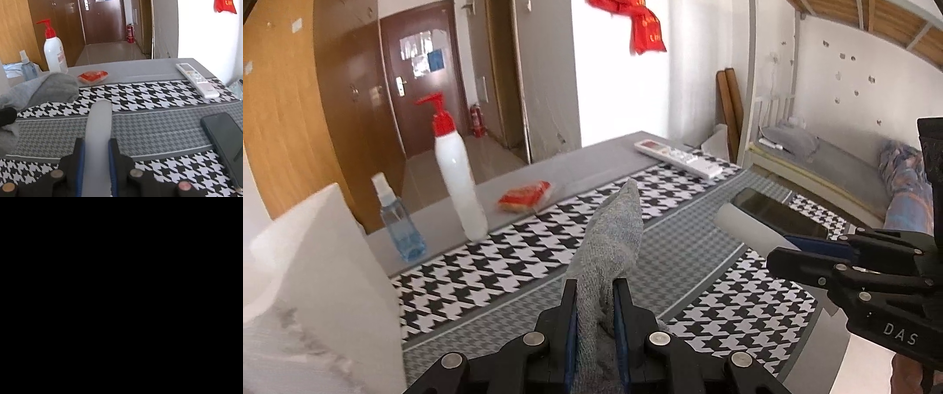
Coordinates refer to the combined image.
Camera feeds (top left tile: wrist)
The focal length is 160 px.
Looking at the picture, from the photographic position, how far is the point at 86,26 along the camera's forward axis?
3483mm

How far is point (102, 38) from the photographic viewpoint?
3.67m

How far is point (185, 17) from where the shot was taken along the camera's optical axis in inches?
45.03

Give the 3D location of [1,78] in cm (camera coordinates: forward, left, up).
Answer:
(32.1, 30.0, 5.4)

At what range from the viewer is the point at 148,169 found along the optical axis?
0.21m

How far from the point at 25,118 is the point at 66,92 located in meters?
0.21

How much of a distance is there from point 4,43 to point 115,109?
1547mm

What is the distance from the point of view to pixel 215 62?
137.6cm

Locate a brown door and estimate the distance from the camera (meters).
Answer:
(100, 2), 3.191 meters

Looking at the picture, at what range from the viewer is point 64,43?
6.934 feet

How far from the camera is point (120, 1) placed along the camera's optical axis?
126.63 inches

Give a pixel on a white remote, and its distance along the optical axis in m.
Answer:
[198,79], 0.388 m

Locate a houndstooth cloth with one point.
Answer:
(148, 91)

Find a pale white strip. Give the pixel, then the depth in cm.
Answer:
(98, 148), 11.5 cm

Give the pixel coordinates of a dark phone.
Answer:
[232, 148]

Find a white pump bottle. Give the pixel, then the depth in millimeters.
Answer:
(55,49), 362 millimeters

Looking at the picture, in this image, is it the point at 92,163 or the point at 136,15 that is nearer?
the point at 92,163

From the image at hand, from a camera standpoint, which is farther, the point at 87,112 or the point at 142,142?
the point at 87,112

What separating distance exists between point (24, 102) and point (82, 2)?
381.4 centimetres

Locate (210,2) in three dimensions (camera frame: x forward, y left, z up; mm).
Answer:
(1054, -818, 819)

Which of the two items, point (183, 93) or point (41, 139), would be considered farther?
point (183, 93)

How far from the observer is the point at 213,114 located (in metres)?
0.30
